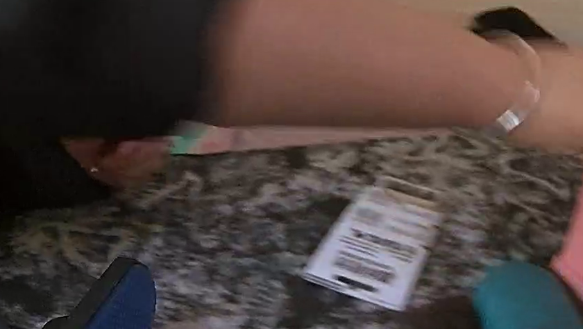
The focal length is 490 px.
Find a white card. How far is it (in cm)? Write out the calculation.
Position in the image: (372, 254)
Opposite edges: (336, 221), (426, 257)
Apparent size = sqrt((426 - 336)^2 + (257 - 221)^2) = 97 px
Actual size: about 8.7 cm
Depth = focal length * actual size / apparent size = 490 * 8.7 / 97 = 43.9 cm
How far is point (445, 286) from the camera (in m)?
0.385
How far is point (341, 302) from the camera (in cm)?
36.6
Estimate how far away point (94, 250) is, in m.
0.380
